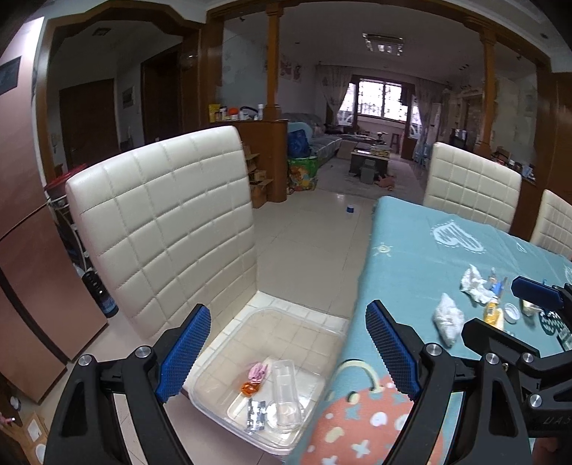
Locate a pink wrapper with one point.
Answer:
[259,371]

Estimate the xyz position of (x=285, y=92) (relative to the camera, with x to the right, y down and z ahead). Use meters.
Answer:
(-0.013, -2.625, 3.714)

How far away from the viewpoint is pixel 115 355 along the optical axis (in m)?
0.820

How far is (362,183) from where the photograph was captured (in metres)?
3.023

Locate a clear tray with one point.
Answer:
(284, 390)

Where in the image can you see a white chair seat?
(288, 306)

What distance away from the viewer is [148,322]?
0.337 meters

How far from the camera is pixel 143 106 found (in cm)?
243.2

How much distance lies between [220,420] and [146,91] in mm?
3673

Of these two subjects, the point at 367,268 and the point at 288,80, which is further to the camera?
the point at 288,80

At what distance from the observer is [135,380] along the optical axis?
0.050 meters

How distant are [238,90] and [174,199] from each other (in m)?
2.450

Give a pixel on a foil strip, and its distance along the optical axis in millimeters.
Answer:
(255, 417), 363 millimeters

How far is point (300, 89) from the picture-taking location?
4246 mm

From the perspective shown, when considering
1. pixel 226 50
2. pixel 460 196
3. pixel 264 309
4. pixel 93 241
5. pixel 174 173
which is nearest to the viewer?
pixel 93 241

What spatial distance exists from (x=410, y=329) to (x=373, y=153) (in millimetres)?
3376

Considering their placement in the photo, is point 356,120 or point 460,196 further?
point 356,120

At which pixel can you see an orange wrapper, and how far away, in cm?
(250, 388), 42.6 cm

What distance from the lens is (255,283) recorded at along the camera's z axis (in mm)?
689

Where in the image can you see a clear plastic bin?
(221, 384)

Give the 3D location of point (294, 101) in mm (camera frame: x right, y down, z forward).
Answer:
(161, -2687, 4139)

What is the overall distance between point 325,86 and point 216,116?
4.047 meters

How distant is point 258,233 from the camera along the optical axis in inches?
73.63
